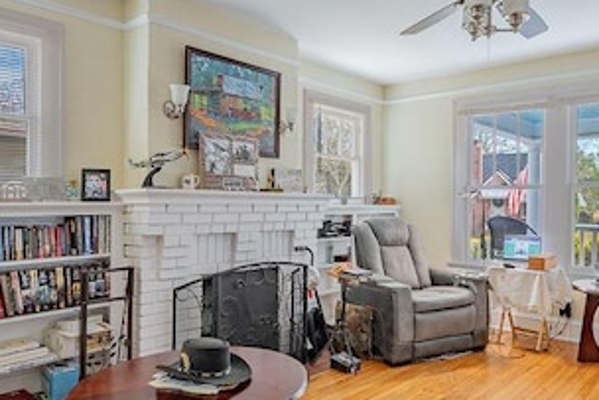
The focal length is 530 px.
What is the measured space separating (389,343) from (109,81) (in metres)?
2.58

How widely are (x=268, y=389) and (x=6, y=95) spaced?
234cm

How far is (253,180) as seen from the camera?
12.8 ft

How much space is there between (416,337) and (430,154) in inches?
84.9

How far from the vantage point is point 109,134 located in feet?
11.6

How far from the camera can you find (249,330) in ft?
12.1

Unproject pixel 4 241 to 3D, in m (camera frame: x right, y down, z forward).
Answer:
(-1.52, 0.22, 2.96)

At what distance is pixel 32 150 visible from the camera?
10.7 ft

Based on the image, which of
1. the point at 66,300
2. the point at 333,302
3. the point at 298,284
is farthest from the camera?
the point at 333,302

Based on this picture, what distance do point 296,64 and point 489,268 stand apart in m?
2.34

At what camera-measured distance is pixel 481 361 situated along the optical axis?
3793mm

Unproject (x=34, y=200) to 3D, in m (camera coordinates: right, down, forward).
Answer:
(-1.44, 0.00, 3.12)

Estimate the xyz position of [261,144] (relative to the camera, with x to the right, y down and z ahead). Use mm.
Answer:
(-260, -407, 4014)

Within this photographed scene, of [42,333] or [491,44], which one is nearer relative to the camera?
[42,333]

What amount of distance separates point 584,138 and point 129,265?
369 cm

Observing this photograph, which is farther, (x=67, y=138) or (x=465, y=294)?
(x=465, y=294)

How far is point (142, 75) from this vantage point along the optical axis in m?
3.45

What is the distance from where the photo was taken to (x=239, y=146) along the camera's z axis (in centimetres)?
385

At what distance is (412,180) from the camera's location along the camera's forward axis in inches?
215

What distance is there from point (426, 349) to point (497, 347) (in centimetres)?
71

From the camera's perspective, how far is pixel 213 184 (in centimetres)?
367

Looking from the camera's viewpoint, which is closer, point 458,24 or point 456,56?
point 458,24

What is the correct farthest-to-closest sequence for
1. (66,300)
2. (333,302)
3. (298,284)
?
1. (333,302)
2. (298,284)
3. (66,300)
